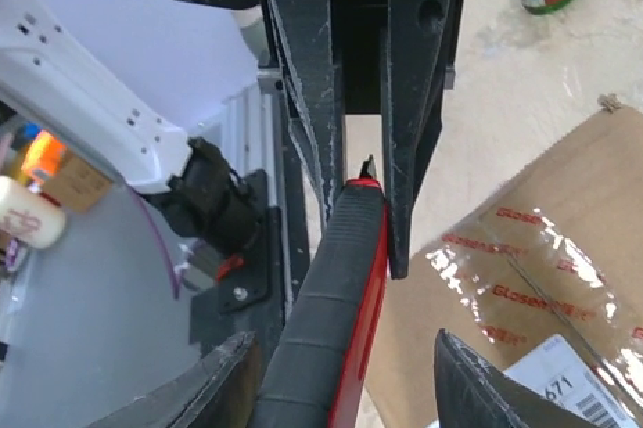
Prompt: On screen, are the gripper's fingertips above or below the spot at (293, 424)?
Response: above

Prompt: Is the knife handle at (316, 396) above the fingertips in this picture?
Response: no

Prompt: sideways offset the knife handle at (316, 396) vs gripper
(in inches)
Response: 0.2 to the left

